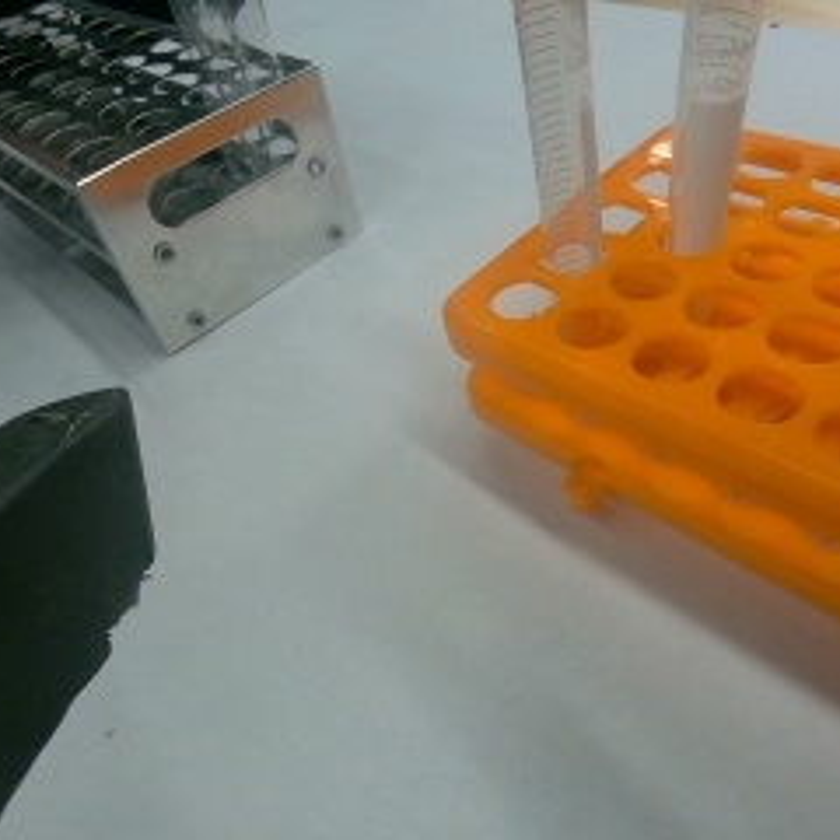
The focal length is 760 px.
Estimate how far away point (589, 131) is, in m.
0.187
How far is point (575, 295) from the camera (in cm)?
20.0
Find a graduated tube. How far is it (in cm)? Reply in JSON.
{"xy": [715, 113], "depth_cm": 17.7}
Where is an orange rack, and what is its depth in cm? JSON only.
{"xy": [712, 376], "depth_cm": 17.1}
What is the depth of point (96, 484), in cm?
7.7
